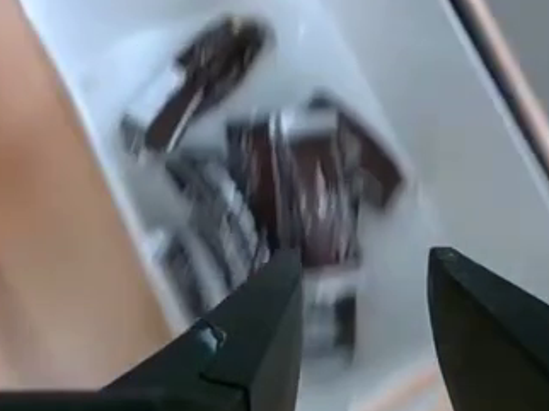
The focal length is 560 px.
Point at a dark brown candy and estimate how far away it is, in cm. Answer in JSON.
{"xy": [372, 167], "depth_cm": 25.1}
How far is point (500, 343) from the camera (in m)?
0.076
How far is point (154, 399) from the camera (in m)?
0.034
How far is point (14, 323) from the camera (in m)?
0.222
